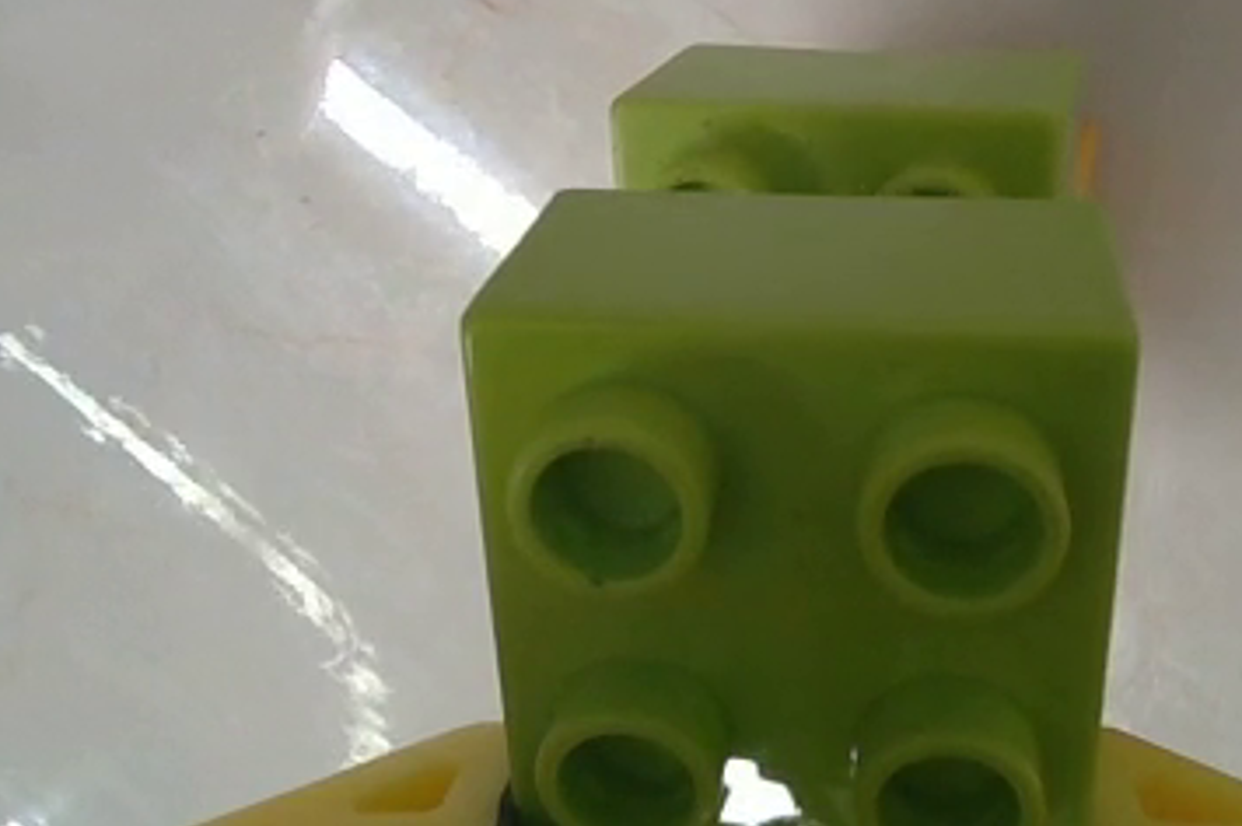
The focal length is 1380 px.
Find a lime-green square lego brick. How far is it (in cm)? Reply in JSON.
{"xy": [806, 439], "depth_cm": 6.7}
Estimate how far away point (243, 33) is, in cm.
16.8
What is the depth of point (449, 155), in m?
0.167
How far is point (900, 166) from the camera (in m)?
0.099
